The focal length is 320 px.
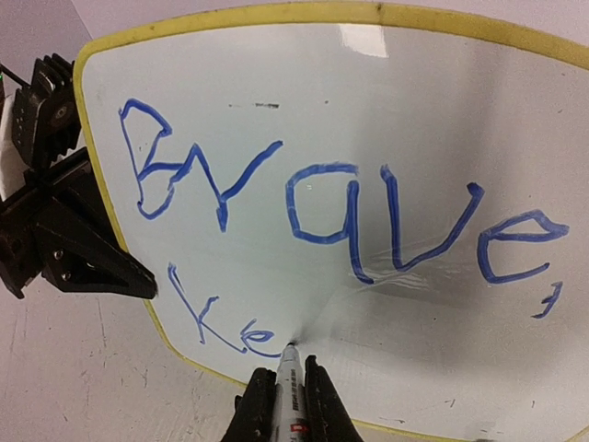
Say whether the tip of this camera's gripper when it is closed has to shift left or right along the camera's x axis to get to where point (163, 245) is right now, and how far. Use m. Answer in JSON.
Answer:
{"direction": "left", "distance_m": 0.060}

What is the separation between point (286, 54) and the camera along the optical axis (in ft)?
0.24

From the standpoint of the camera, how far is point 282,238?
10.8cm

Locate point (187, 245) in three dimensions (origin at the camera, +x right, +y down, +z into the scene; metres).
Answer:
(-0.043, 0.011, 0.132)

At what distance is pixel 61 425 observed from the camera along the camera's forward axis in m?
0.21

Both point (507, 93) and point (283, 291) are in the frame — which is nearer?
point (507, 93)

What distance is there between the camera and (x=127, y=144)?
4.43 inches

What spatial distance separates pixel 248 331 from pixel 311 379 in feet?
0.26

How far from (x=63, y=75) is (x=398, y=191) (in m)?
0.14

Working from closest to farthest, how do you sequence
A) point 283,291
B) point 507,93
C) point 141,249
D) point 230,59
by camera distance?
point 507,93 → point 230,59 → point 283,291 → point 141,249

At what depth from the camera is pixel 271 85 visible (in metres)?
0.08

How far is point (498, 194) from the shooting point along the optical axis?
70 mm

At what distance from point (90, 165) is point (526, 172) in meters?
0.23

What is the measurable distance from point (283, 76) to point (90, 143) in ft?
0.33

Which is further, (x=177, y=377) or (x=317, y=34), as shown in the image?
(x=177, y=377)

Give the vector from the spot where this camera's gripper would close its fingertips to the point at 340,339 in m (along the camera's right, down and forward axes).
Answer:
(0.021, 0.000, 0.035)

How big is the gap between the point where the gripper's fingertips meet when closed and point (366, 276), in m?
0.04

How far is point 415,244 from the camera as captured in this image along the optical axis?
0.09 m

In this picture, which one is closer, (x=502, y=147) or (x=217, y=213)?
(x=502, y=147)

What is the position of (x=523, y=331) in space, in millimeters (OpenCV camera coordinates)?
(85, 41, 87)

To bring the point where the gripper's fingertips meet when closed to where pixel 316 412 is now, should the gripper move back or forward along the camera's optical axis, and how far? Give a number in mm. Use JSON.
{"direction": "back", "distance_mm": 28}

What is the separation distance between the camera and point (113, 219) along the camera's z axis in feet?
0.48

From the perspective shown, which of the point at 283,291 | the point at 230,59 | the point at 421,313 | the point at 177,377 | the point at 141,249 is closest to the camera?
the point at 230,59

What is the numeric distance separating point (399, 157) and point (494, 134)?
2.5 cm

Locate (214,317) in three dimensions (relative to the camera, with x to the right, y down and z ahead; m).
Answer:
(-0.038, 0.051, 0.158)

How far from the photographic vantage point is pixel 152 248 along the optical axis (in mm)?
145

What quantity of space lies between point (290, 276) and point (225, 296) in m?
0.04
